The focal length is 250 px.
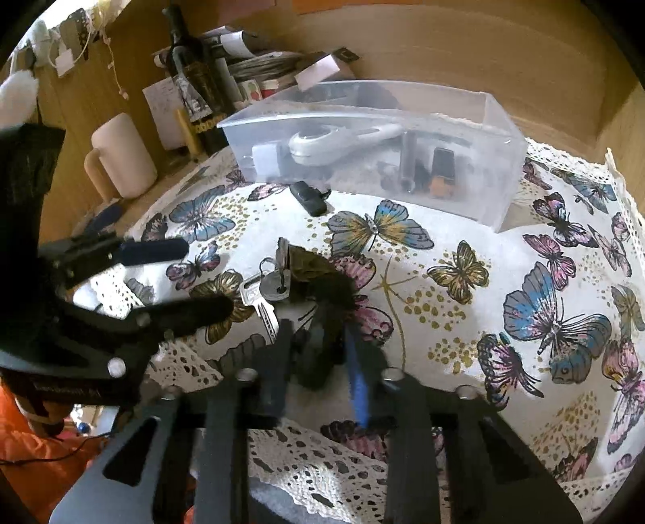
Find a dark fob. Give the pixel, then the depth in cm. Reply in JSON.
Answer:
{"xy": [278, 282], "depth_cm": 14.7}

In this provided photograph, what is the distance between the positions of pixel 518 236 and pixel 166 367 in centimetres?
26.5

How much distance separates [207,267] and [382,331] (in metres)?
0.135

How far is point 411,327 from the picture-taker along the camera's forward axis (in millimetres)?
123

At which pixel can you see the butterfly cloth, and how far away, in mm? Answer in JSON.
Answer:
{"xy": [464, 306], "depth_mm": 123}

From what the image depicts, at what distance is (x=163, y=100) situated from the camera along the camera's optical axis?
0.319 metres

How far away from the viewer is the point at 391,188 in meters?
0.181

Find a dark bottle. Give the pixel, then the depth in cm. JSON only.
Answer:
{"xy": [198, 81], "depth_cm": 25.1}

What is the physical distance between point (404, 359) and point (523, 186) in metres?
0.219

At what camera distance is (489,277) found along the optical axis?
0.428 ft

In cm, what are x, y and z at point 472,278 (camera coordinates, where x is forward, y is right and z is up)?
(13.3, 9.7, -0.7)

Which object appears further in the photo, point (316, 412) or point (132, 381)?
point (316, 412)

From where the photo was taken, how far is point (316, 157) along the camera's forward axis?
188mm

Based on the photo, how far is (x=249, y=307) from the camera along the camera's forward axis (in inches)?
5.90

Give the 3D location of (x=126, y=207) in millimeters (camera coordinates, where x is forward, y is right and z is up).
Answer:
(328, -328, 104)

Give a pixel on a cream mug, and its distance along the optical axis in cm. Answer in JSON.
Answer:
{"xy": [125, 157], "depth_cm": 28.7}

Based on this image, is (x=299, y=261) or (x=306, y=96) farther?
(x=306, y=96)

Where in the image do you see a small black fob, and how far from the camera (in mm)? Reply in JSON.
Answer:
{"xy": [311, 198], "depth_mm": 201}

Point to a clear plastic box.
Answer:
[496,194]

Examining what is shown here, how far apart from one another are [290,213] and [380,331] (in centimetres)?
12.3

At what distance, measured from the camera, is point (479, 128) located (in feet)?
0.353

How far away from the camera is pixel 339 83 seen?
0.822ft

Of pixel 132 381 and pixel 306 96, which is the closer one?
pixel 132 381
